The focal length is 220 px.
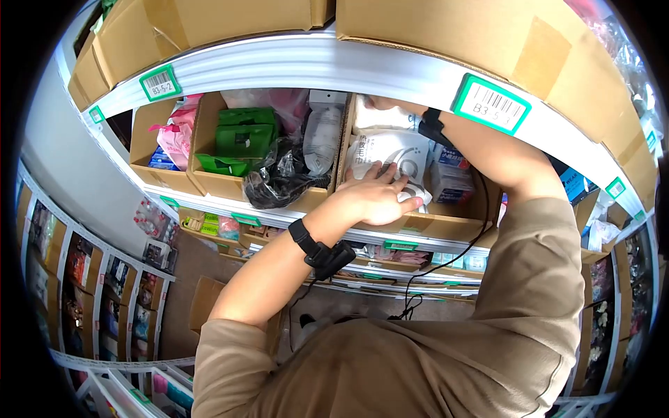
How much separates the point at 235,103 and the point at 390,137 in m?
0.35

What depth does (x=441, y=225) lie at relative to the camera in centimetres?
35.6

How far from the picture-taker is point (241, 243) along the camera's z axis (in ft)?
2.24

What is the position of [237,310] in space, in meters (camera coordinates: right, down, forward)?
(-0.142, 0.136, 0.231)

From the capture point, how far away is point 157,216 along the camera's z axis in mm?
1304

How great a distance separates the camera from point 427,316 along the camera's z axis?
139.6cm

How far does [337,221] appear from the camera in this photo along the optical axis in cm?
28.0

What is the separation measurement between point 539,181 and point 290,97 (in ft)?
1.55

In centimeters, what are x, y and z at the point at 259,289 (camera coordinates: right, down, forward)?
(-11.0, 10.6, 24.3)

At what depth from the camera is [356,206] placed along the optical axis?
0.29 meters

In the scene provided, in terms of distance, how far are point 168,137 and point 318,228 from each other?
15.06 inches

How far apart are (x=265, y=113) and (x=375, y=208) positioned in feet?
1.03

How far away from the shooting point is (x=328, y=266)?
0.32 metres

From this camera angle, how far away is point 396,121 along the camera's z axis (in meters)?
0.49

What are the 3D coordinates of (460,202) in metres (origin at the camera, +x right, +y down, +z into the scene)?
(0.264, -0.009, 0.446)

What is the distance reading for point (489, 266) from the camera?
222mm

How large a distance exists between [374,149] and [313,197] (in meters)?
0.17
